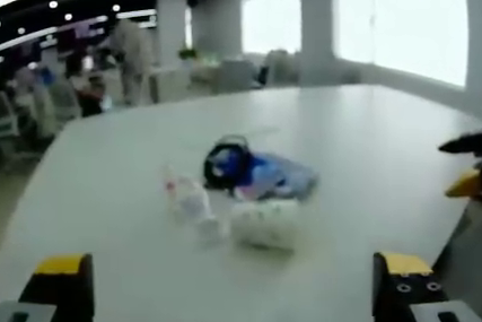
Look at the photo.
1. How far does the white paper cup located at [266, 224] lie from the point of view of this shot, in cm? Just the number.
28.3
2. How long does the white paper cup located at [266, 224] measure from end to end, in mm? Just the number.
84
